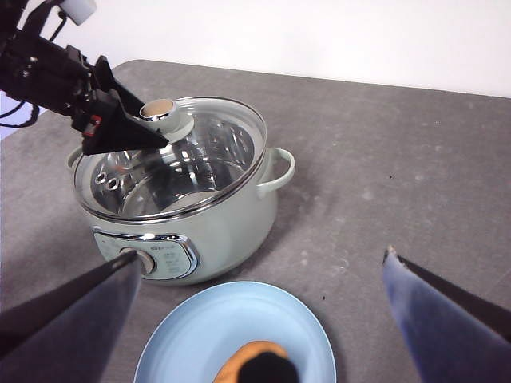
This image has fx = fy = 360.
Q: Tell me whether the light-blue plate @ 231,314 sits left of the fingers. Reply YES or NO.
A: YES.
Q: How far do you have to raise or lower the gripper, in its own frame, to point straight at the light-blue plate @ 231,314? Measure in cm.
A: It's 21.3 cm down in the gripper's frame.
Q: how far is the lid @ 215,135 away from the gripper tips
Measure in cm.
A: 39.0 cm from the fingertips.
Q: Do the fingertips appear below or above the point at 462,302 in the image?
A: In the image, the fingertips are above the point at 462,302.
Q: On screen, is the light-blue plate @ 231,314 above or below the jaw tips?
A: The light-blue plate @ 231,314 appears below the jaw tips in the 2D image.
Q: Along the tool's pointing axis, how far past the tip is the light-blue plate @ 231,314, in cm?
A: Around 22.1 cm to go.
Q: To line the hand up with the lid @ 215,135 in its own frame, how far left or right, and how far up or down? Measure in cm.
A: It's 6.3 cm left and 3.8 cm down in the gripper's frame.
